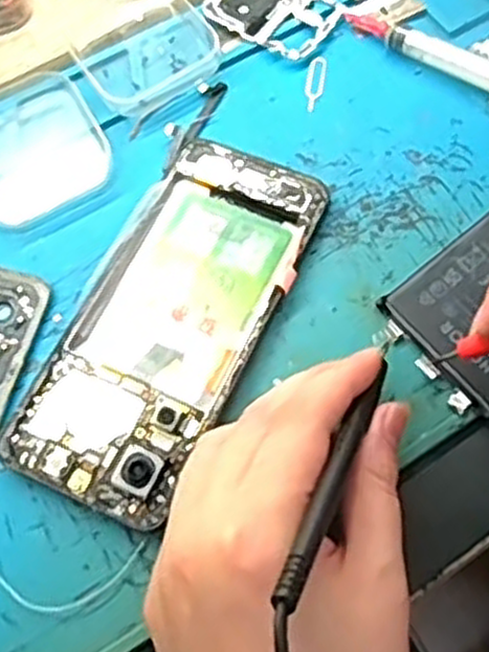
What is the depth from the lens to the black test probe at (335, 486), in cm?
26.2
